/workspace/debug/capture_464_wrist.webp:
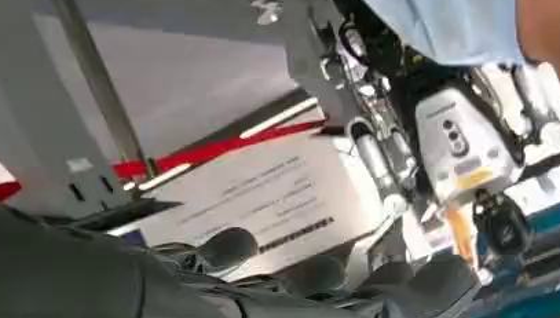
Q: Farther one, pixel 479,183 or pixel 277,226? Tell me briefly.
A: Pixel 277,226 is farther.
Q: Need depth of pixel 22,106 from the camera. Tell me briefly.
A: Somewhere near 1.37 metres.
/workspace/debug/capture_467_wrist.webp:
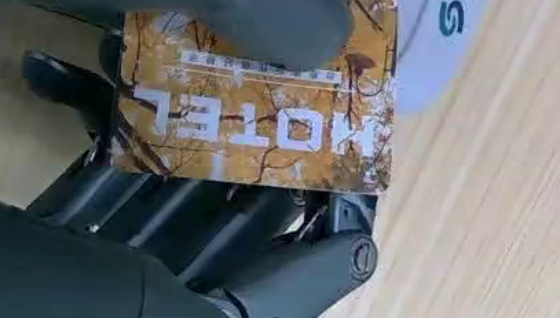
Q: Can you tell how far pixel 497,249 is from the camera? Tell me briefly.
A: 0.22 metres, roughly.
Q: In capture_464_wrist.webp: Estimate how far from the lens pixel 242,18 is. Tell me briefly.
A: Roughly 3.55 metres.
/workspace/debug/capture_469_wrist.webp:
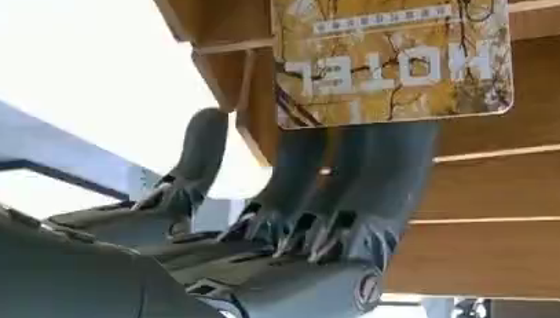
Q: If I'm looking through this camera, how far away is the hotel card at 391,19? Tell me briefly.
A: Roughly 0.13 metres from the viewpoint.
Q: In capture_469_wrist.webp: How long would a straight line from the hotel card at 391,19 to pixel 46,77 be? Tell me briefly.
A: ~0.34 metres
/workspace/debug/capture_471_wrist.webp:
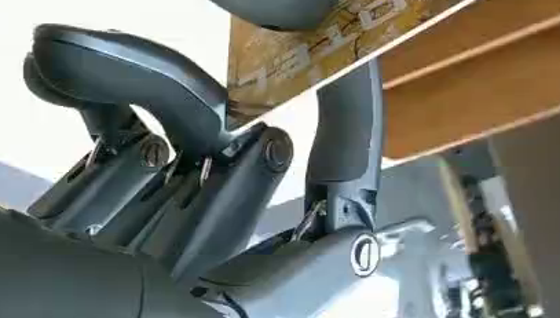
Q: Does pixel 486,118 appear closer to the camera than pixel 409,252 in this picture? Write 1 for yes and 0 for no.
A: 1
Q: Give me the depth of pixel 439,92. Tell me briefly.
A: Pixel 439,92 sits about 0.23 metres away.
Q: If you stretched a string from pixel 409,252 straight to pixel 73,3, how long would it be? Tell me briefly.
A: ~3.44 metres
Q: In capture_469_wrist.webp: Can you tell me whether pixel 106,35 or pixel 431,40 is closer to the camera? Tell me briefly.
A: Looks like pixel 431,40.
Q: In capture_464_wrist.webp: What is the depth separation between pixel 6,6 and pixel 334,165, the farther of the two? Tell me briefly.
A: Roughly 4.87 metres.
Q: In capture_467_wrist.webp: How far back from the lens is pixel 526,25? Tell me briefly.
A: Roughly 0.19 metres from the viewpoint.
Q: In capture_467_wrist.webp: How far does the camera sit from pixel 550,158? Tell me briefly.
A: The camera is 0.21 metres from pixel 550,158.
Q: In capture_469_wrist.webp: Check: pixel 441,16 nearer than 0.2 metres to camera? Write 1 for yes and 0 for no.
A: 1
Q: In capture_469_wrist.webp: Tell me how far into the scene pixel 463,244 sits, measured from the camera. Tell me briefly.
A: Around 0.21 metres.
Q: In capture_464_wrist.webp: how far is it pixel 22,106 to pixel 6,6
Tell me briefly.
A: It's about 0.27 metres.
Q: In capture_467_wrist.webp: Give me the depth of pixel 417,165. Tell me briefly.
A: Approximately 0.20 metres.
